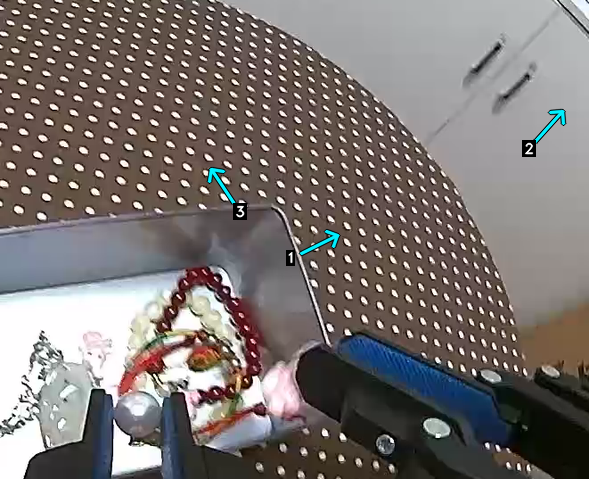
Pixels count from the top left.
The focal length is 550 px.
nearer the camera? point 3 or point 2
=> point 3
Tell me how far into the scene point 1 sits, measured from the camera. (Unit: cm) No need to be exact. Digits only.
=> 34
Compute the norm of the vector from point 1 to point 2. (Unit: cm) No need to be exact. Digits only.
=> 76
